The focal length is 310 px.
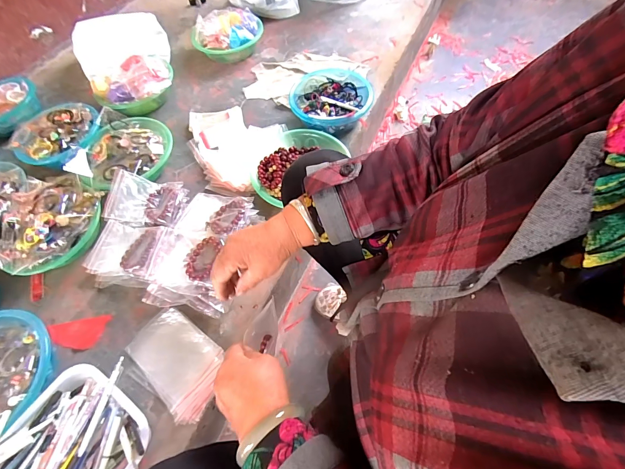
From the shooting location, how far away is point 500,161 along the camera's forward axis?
0.797 ft

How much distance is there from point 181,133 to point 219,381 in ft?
2.62

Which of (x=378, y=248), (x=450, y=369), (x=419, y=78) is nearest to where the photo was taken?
(x=450, y=369)

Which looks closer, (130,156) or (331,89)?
(130,156)

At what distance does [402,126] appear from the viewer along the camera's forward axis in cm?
111.7

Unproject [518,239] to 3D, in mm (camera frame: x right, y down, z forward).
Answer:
(97, 2, 153)

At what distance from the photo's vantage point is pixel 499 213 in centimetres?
20.7

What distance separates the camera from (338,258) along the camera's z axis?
19.97 inches

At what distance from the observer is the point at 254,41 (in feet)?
3.39

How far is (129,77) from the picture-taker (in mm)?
897

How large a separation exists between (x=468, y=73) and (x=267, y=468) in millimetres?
1462

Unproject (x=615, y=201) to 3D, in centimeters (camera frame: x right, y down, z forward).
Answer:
(12.0, -1.3, 13.1)

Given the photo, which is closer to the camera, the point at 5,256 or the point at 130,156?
the point at 5,256

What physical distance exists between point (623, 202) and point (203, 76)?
3.824 ft

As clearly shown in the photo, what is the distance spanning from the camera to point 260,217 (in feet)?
2.36

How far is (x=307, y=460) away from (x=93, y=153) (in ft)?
2.89

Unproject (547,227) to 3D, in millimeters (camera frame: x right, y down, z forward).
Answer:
(106, -3, 147)

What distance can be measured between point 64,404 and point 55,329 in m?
0.21

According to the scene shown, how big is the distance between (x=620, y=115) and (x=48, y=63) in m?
1.64

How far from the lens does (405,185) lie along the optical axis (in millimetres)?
360

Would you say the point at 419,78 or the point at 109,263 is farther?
the point at 419,78

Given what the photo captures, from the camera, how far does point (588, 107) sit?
185 millimetres

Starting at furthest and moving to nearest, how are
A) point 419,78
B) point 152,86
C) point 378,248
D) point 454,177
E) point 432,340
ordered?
1. point 419,78
2. point 152,86
3. point 378,248
4. point 454,177
5. point 432,340
